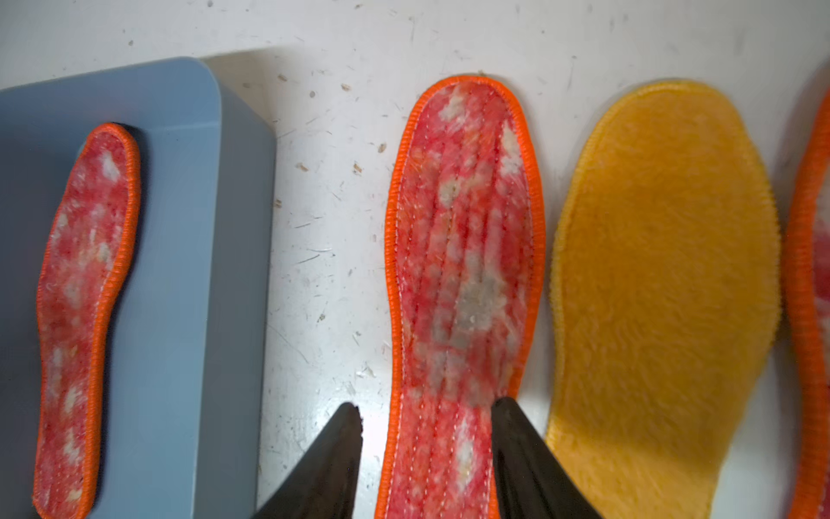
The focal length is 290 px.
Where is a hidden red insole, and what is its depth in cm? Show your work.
Location: (465, 213)
Endpoints: (389, 296), (538, 301)
Apparent size = sqrt((538 - 389)^2 + (301 - 296)^2) = 149 px
Actual size: about 6.8 cm
Depth = focal length * actual size / apparent size = 290 * 6.8 / 149 = 13.2 cm
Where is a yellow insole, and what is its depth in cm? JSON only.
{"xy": [664, 293], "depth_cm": 11.6}
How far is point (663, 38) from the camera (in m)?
0.129
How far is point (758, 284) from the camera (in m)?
0.109
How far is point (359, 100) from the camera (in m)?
0.160
